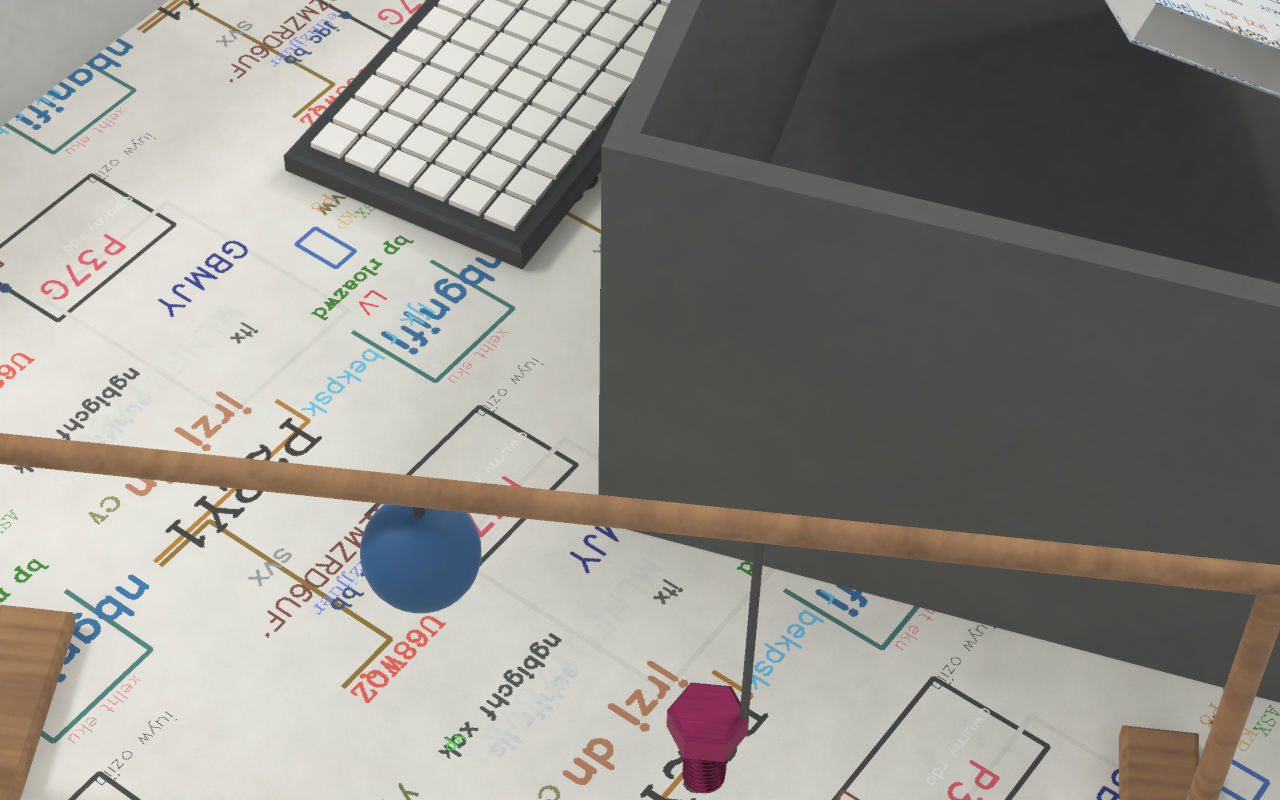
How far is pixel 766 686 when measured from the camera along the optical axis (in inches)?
40.58

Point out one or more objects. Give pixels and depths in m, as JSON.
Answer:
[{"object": "bolt", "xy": [706, 733], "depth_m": 0.886}]

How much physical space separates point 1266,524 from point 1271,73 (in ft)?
0.720

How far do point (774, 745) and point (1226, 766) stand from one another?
0.203 meters

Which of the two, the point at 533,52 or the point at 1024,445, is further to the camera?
the point at 533,52

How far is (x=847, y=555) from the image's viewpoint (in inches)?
41.19

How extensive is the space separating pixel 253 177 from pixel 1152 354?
0.484 metres

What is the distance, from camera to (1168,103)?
49.28 inches

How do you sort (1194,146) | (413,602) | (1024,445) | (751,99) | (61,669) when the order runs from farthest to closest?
(1194,146) > (751,99) > (61,669) > (1024,445) > (413,602)

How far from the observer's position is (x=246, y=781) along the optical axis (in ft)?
3.273

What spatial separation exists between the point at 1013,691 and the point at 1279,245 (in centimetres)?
28.8

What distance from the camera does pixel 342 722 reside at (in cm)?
101.6

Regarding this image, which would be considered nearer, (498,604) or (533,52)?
(498,604)

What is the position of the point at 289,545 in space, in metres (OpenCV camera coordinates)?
(-0.147, 0.061, 1.072)

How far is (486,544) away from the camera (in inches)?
42.30

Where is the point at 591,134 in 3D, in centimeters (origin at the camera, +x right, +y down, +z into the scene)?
(-2.3, -12.6, 121.3)

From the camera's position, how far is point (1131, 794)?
987 millimetres

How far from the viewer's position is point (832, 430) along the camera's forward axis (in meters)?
0.991
